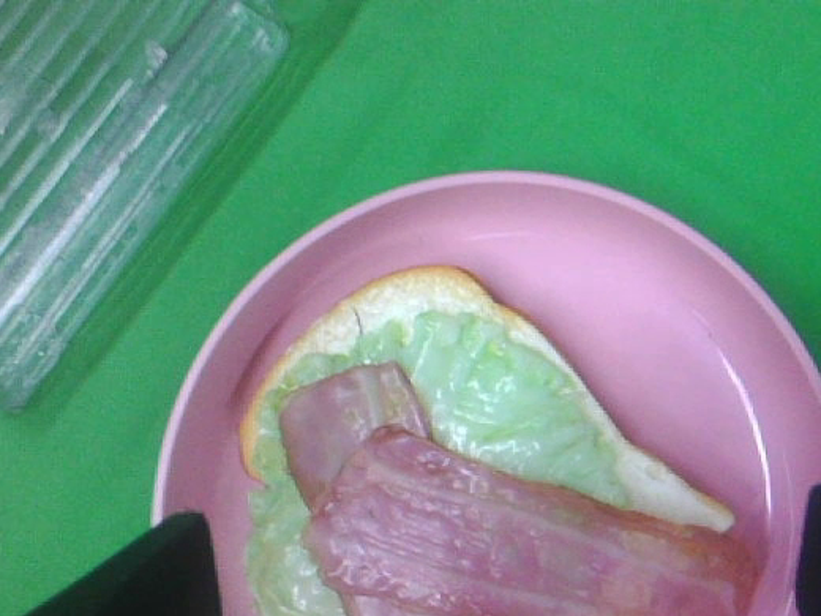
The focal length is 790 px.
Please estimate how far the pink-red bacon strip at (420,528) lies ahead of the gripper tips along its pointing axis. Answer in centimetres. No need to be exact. ~10 cm.
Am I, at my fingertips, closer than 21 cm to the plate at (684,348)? Yes.
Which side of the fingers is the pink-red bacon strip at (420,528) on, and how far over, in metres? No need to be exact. Left: 0.02 m.
